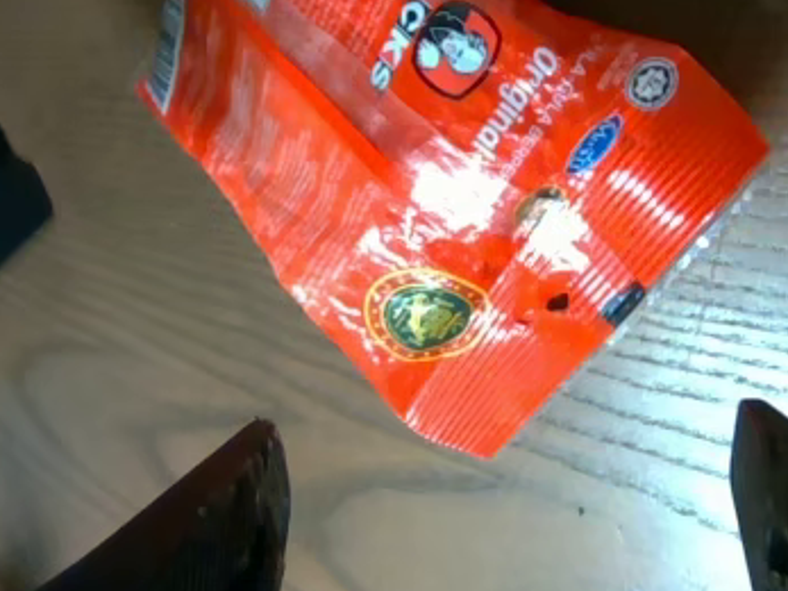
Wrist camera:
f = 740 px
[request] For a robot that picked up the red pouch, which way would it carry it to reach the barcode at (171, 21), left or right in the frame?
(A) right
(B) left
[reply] (B)
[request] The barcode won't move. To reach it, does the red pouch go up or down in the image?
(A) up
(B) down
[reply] (A)
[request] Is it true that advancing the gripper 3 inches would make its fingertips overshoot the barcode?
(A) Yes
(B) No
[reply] (B)
